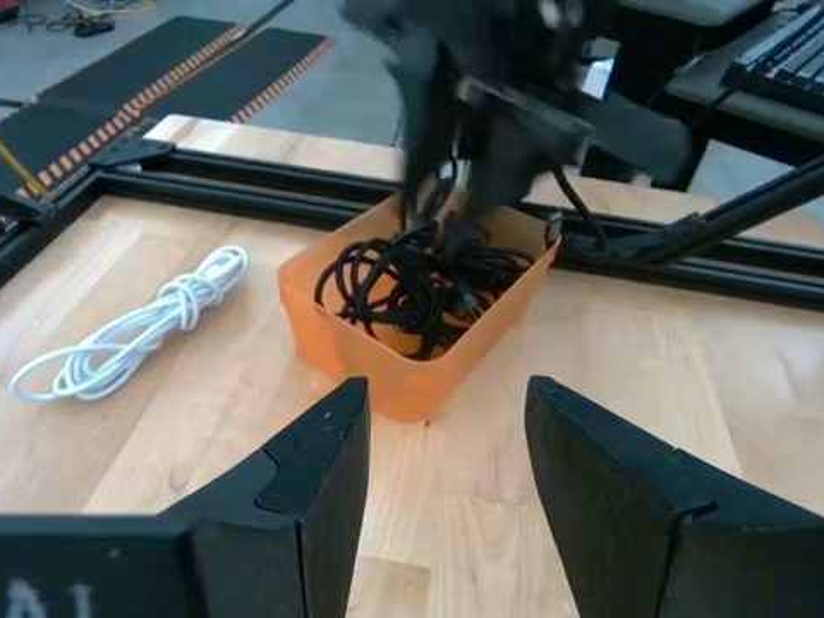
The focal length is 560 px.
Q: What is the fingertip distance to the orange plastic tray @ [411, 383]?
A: 21.1 cm.
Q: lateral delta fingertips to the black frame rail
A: Right 23.5 cm.
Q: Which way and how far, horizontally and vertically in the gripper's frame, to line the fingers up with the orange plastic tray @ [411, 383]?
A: Left 0.1 cm and down 9.2 cm.
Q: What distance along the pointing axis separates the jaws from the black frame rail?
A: 35.4 cm.
